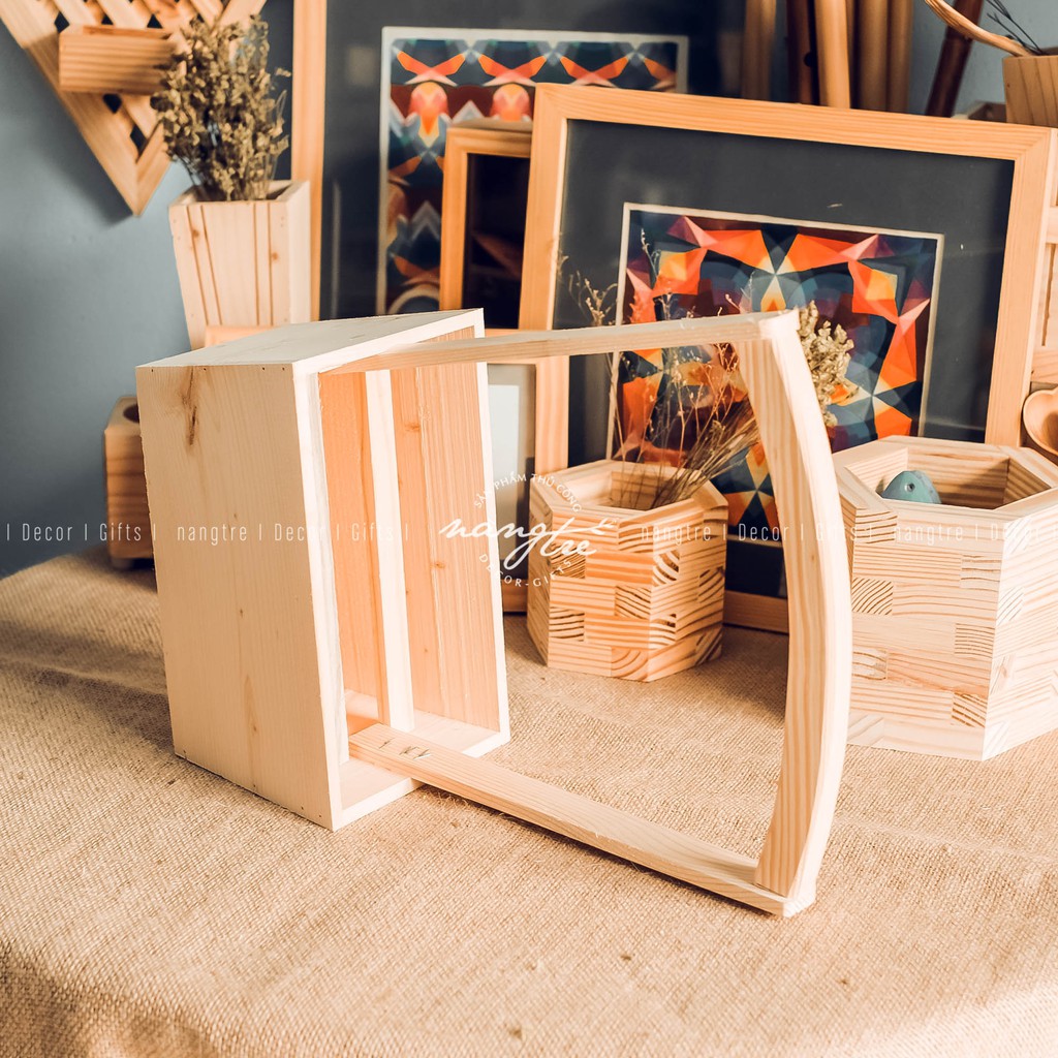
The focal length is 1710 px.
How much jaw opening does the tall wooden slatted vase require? 4 in
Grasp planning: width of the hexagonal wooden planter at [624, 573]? 4 in
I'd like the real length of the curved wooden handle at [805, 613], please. 8 in
